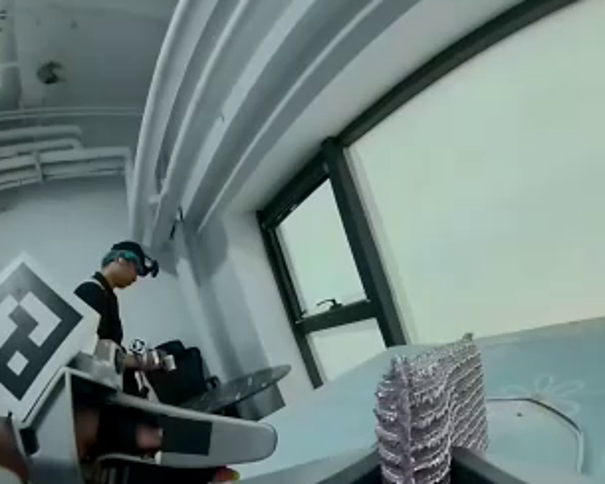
the surface at (302, 217) range from camera (meters): 2.1
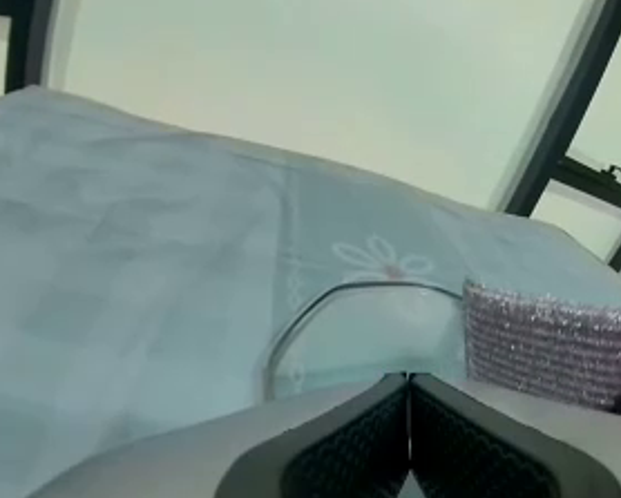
the surface at (211, 188) range from camera (meters): 0.5
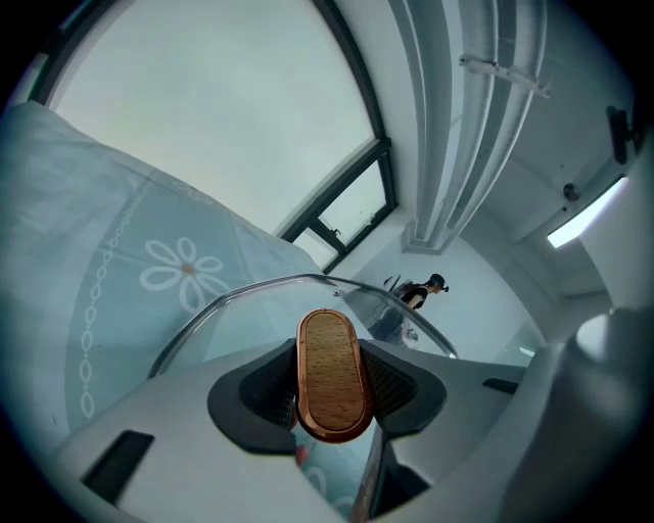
the surface at (226, 150) range from camera (meters): 0.6
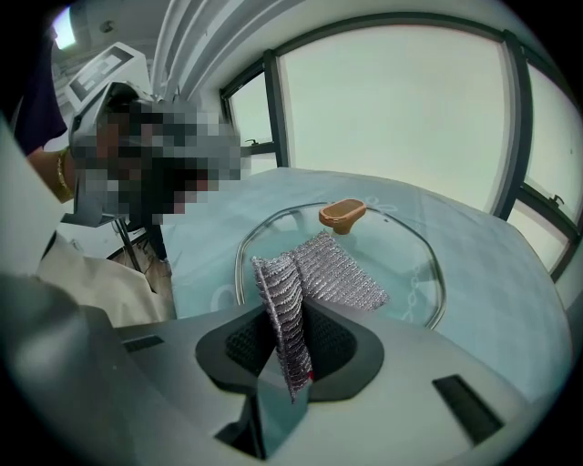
the surface at (303, 113) range from camera (meters): 0.9
